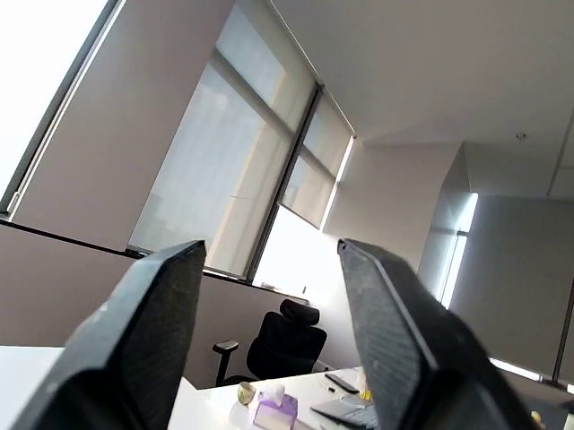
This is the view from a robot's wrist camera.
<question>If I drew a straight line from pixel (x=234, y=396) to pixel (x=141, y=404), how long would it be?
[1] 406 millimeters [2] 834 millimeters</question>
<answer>[2] 834 millimeters</answer>
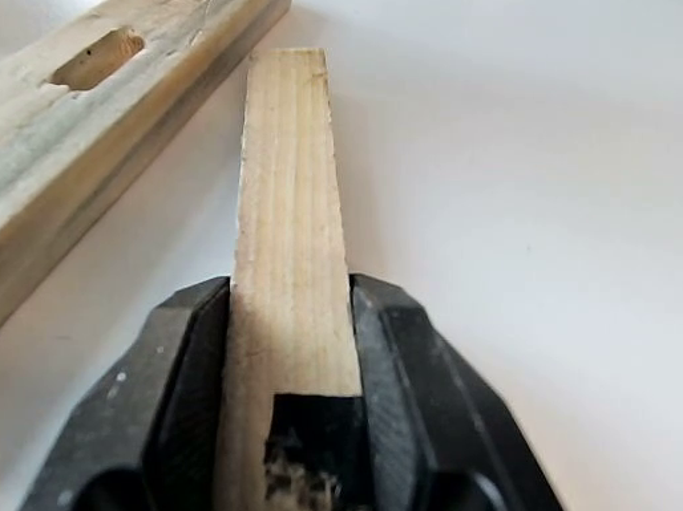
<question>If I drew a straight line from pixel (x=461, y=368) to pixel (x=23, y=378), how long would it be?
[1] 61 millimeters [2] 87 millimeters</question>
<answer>[2] 87 millimeters</answer>
